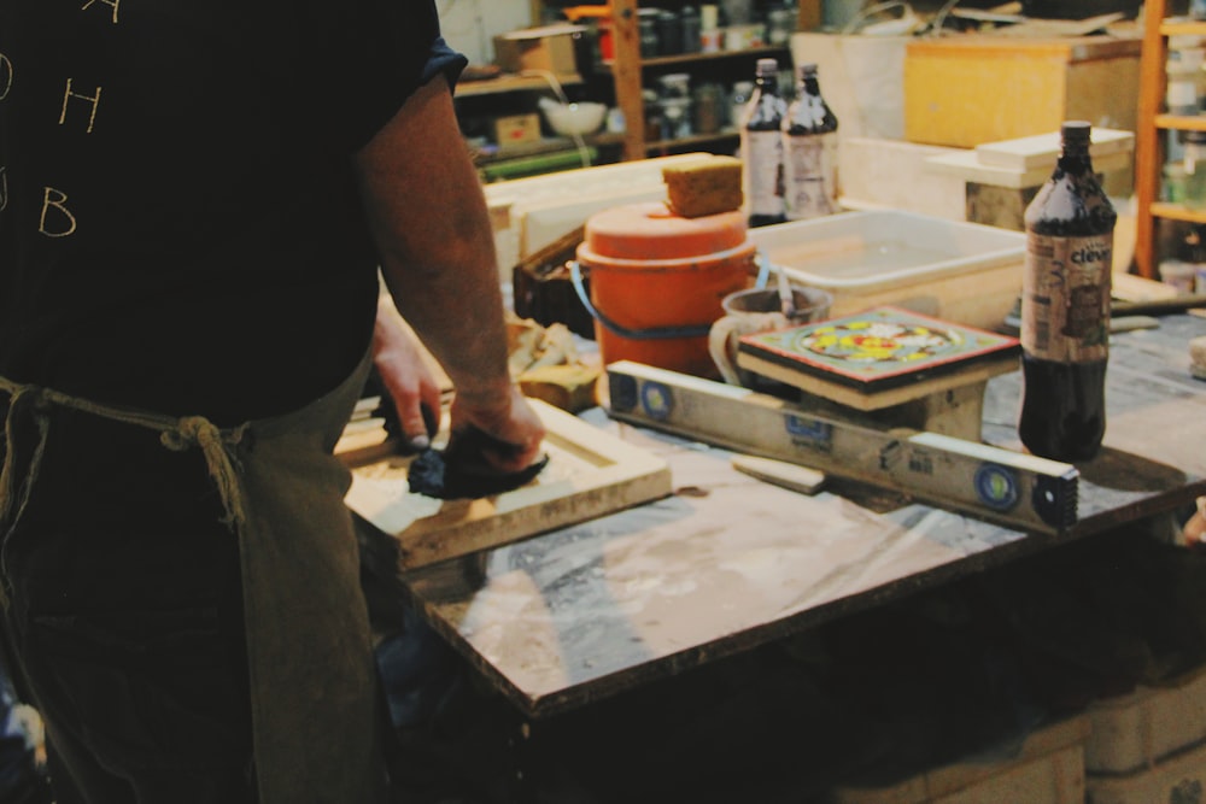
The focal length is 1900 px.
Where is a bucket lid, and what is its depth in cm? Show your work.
Location: (661, 233)
Edge pixels: (585, 233), (744, 233)
Apparent span = 744 - 585 = 159 px
Physical span ~ 17.9 cm
Depth = focal length * physical span / apparent span = 1900 * 17.9 / 159 = 213.9 cm
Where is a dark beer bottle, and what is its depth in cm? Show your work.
Location: (1066, 306)
Edge pixels: (1061, 458), (1073, 121)
Apparent span = sqrt((1073 - 1061)**2 + (458 - 121)**2) = 337 px
Physical span ~ 32.6 cm
Depth = focal length * physical span / apparent span = 1900 * 32.6 / 337 = 183.8 cm
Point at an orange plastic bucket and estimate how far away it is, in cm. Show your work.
Location: (661, 283)
Edge pixels: (608, 363), (707, 216)
Apparent span = sqrt((707 - 608)**2 + (363 - 216)**2) = 177 px
Physical span ~ 20.0 cm
Depth = focal length * physical span / apparent span = 1900 * 20.0 / 177 = 214.7 cm
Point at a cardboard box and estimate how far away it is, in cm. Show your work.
Location: (1016, 86)
Edge pixels: (905, 95), (1136, 78)
Apparent span = sqrt((1136 - 905)**2 + (95 - 78)**2) = 232 px
Physical span ~ 43.6 cm
Depth = focal length * physical span / apparent span = 1900 * 43.6 / 232 = 357.1 cm
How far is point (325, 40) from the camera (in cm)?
159.7
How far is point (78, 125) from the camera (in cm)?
158.3
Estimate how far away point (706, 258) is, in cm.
211.7
